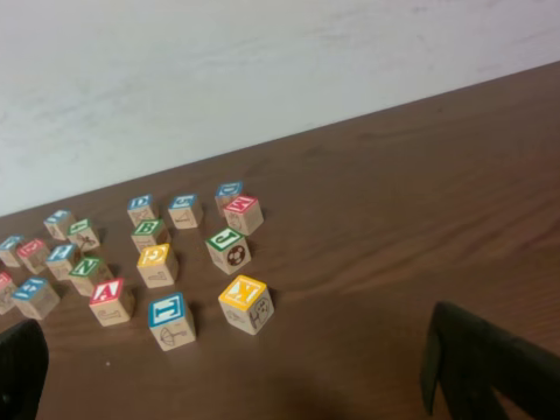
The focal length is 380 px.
Question: Which arrow key, right or left, moves a cursor on this image from the blue-faced cube at pixel (36, 299) toward the block at pixel (246, 303)?
Answer: right

Question: Should a gripper that must stay clear of the blue-faced cube at pixel (36, 299) avoid moving left from the block at pixel (246, 303), as seen by the camera?
Answer: yes

